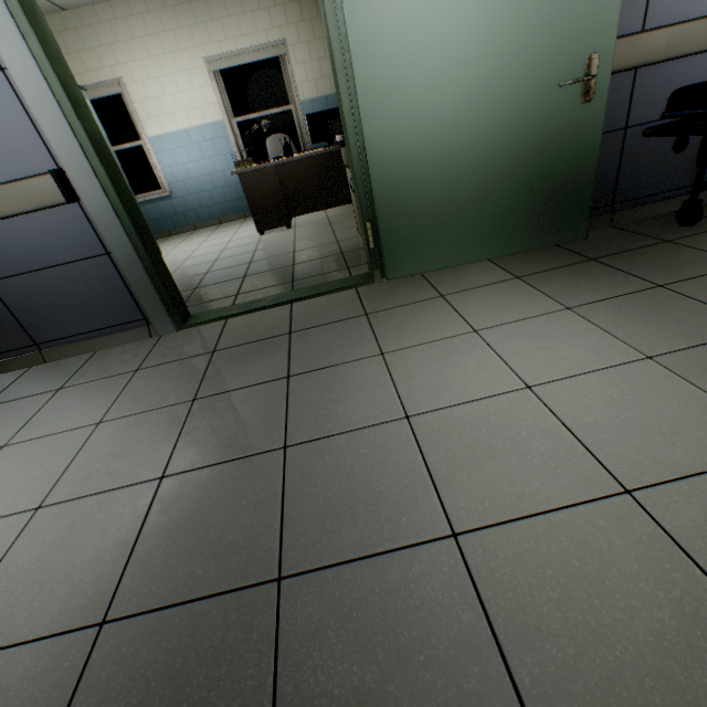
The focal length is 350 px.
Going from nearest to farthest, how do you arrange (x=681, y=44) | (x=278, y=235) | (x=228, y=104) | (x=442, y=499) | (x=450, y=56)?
(x=442, y=499), (x=450, y=56), (x=681, y=44), (x=278, y=235), (x=228, y=104)

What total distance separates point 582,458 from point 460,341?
81 cm

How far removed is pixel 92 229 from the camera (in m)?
2.26

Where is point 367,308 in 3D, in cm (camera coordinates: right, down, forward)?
(9, -30, 233)

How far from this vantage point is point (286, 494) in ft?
3.99

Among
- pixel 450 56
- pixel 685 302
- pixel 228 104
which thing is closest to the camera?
pixel 685 302

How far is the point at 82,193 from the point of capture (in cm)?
213

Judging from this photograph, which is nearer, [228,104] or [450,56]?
[450,56]

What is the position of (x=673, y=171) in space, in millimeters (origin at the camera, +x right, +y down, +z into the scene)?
(2325, -1321, 2570)

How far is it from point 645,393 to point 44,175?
10.4 ft

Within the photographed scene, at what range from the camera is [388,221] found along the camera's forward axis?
237cm

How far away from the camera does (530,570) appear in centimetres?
88

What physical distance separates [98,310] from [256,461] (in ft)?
6.52

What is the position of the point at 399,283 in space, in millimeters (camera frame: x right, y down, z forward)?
(336, -514, 2590)

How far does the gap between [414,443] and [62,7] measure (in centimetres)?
788

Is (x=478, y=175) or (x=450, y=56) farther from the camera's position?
(x=478, y=175)

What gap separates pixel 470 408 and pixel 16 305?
303 centimetres

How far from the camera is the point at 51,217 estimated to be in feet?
7.22

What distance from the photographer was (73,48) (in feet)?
17.8

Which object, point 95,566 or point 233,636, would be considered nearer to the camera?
point 233,636

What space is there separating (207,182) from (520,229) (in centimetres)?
610

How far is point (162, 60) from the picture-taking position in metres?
5.62

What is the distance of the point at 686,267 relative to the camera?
1955 millimetres
